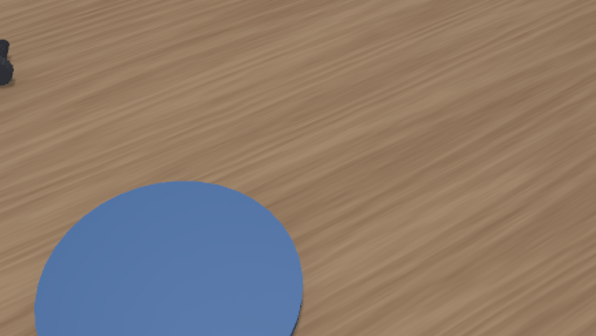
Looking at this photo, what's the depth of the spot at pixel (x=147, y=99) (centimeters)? 28.4
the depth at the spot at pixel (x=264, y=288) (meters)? 0.212
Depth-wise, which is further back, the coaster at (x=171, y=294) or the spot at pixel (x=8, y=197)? spot at pixel (x=8, y=197)
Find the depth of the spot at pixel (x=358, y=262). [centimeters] 22.6
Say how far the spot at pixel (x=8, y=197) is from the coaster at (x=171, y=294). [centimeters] 8.7
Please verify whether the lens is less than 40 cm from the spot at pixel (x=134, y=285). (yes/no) Yes
